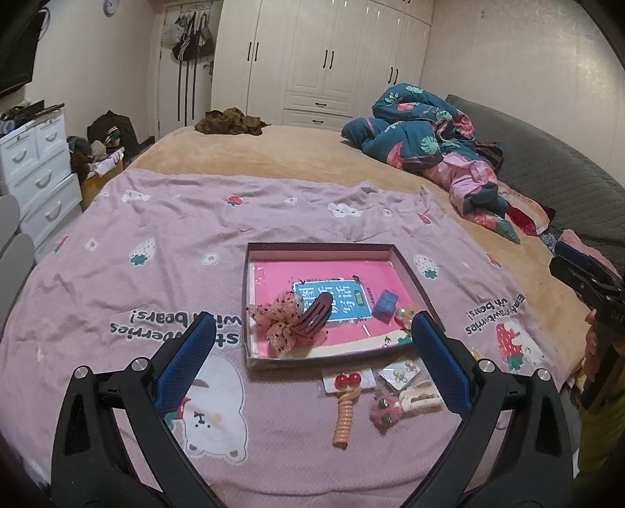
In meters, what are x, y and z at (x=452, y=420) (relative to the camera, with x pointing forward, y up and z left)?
(0.233, -0.243, -0.199)

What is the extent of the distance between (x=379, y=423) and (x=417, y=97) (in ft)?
5.055

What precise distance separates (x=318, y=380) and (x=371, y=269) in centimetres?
25.9

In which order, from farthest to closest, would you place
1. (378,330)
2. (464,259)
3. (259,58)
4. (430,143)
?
(259,58) → (430,143) → (464,259) → (378,330)

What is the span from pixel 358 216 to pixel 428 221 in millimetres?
250

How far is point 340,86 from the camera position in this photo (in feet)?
7.263

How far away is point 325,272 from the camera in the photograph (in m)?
0.451

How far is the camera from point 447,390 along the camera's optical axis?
0.069 metres

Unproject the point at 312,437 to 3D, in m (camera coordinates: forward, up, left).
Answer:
(0.217, -0.220, 0.000)

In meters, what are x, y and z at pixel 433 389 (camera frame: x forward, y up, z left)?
(0.262, -0.194, -0.168)

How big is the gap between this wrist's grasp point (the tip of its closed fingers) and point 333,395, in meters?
0.207

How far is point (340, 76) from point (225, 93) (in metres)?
1.247

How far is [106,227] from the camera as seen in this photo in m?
0.404

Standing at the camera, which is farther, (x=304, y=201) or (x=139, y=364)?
(x=304, y=201)

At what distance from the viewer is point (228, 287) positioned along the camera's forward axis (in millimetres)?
375

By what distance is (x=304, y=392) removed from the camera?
0.266 m

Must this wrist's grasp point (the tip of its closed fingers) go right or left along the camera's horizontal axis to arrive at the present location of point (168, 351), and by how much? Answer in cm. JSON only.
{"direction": "left", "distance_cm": 5.4}

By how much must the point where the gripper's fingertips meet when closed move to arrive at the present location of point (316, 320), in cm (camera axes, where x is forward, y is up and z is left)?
(20.7, -6.9, -0.7)

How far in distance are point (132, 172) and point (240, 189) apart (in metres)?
0.401

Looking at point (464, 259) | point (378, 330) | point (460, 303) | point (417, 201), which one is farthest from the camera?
point (417, 201)

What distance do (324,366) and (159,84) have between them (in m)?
3.540

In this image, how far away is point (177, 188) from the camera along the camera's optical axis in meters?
0.582

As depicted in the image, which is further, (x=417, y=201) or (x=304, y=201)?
(x=417, y=201)

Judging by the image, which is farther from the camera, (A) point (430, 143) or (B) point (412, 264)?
(A) point (430, 143)

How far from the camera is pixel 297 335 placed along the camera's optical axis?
306 mm

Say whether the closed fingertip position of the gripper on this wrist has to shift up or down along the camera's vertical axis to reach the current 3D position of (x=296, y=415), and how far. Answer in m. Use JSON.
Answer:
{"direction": "down", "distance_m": 0.165}

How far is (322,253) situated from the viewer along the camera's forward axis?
1.544 ft
